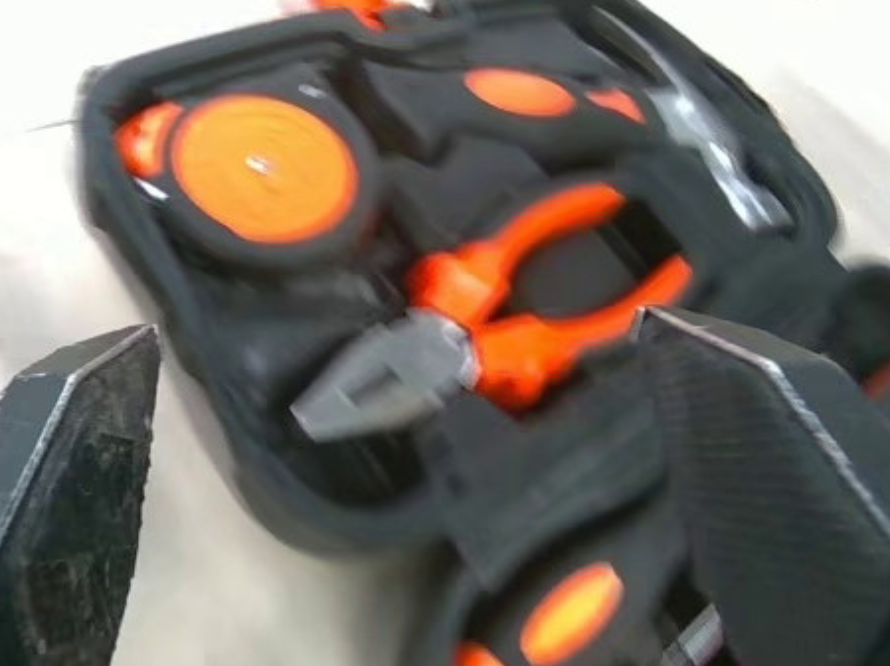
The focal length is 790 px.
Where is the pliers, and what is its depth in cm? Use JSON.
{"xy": [402, 366], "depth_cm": 17.2}
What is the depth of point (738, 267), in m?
0.213
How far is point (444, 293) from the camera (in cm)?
18.3
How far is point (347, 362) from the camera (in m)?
0.169
